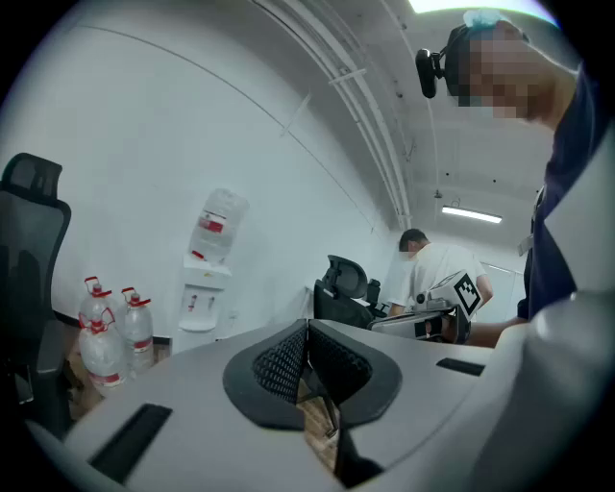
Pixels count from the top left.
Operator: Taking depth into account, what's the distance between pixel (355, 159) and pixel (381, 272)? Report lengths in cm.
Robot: 319.4 centimeters.
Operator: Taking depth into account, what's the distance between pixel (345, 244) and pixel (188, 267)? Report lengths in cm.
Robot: 216.7 centimeters.
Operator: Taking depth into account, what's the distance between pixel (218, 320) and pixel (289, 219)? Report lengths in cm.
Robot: 119.6 centimeters.
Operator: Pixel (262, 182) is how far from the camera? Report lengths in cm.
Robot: 118.3 centimeters.
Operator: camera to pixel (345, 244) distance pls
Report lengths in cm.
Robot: 239.6 centimeters.
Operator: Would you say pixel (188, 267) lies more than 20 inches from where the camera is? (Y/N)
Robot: Y.
